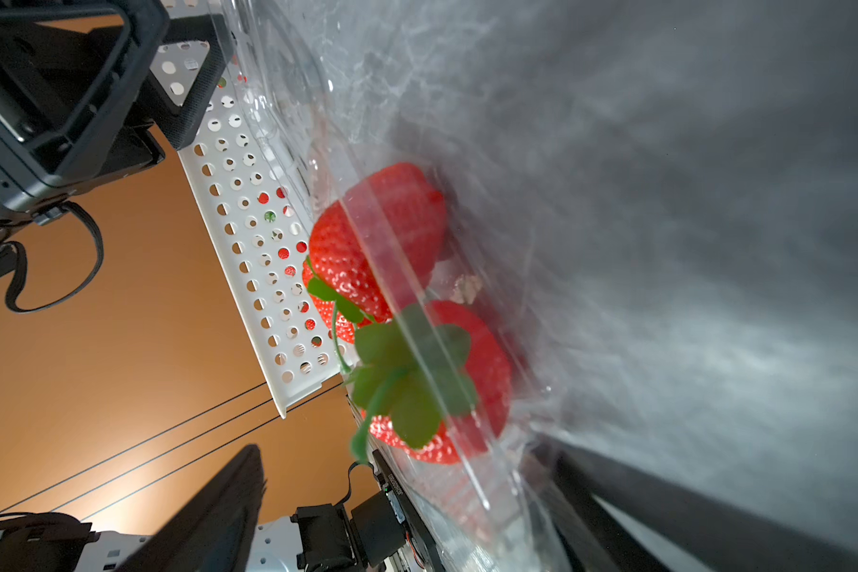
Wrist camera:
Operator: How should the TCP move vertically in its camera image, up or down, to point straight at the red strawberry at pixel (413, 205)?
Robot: up
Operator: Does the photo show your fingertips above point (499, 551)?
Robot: yes
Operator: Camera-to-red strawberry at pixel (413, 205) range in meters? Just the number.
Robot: 0.090
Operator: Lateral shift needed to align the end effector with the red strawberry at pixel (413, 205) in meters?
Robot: right 0.005
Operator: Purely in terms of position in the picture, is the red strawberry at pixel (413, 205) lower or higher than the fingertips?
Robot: higher
